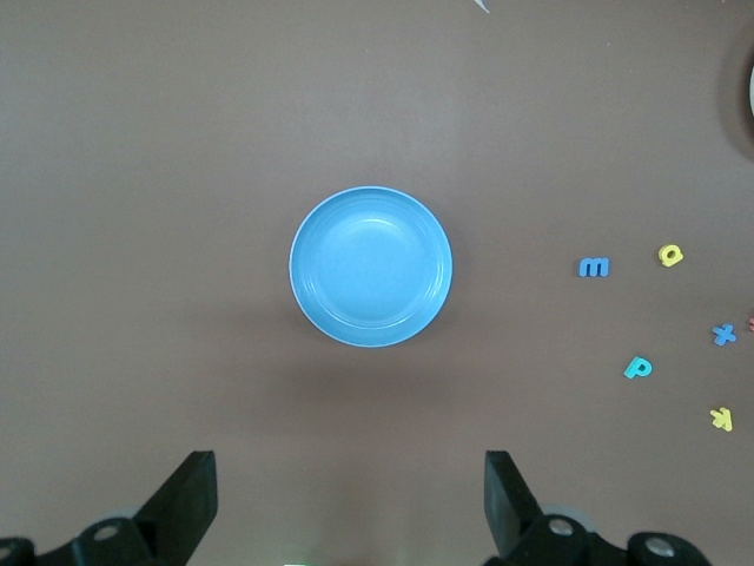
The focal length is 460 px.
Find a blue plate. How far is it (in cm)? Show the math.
Location: (370, 265)
Opposite edges: (290, 266), (451, 266)
Size in pixels = 451 - 290 = 161 px
Real size ≈ 19.5 cm
Depth = focal length · real size / size in pixels = 460 · 19.5 / 161 = 55.7 cm
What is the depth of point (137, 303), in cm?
57.8
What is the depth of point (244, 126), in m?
0.543
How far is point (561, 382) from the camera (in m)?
0.610
